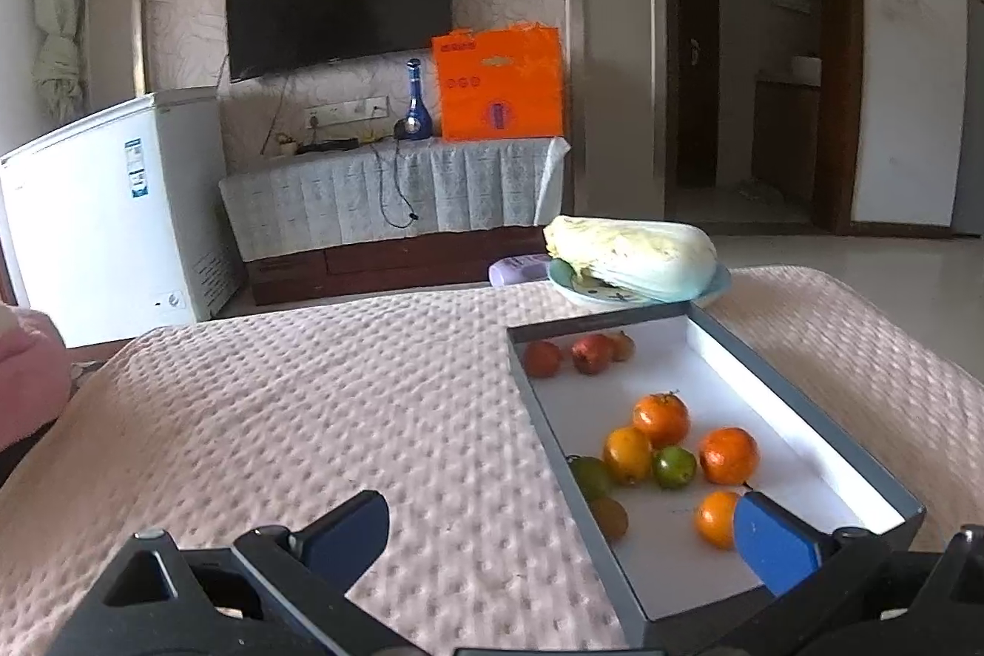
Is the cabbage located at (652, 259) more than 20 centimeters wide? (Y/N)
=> N
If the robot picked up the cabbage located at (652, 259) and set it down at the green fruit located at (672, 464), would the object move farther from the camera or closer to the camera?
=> closer
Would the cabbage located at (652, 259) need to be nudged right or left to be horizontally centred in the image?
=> left
